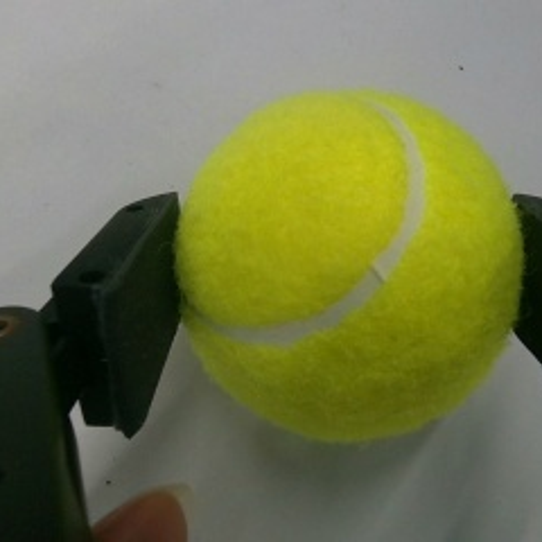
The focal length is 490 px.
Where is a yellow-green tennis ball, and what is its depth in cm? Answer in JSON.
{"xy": [348, 256], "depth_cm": 6.2}
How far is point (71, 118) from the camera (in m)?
0.139
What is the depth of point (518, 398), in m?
0.130
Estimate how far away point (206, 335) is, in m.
0.075
